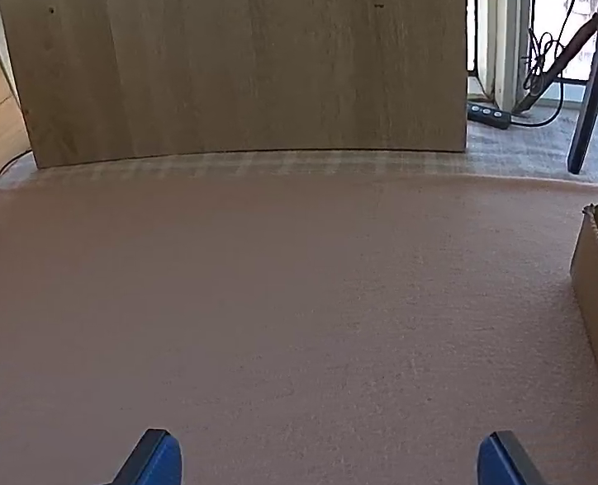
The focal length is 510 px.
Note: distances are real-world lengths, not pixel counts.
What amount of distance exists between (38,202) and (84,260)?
6.75 inches

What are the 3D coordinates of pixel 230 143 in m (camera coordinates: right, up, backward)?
(-0.077, 0.112, -0.563)

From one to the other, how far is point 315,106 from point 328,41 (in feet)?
0.234

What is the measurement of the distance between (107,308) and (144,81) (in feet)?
0.922

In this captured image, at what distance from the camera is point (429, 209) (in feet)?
1.426

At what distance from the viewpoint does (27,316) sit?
16.08 inches

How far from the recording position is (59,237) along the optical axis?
49.7 centimetres

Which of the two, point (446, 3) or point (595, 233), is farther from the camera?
point (446, 3)

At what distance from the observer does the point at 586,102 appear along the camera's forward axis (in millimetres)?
436

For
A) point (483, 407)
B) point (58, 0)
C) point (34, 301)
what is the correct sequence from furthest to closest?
1. point (58, 0)
2. point (34, 301)
3. point (483, 407)

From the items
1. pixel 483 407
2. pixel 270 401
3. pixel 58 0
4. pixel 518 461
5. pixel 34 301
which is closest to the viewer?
pixel 518 461

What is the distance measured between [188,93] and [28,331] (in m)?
0.302

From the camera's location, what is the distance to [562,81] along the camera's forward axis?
574 millimetres

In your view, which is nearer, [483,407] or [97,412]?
[483,407]

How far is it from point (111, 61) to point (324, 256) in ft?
1.167

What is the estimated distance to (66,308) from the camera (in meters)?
0.409

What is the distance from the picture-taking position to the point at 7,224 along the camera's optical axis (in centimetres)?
54.3

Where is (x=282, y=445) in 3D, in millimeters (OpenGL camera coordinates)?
(-11, -119, -282)

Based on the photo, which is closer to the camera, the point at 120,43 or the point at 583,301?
the point at 583,301

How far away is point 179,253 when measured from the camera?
439mm

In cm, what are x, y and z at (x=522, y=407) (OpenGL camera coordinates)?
(13.5, -9.7, -27.4)

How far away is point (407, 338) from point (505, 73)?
369mm

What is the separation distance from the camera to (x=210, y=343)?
0.353 m
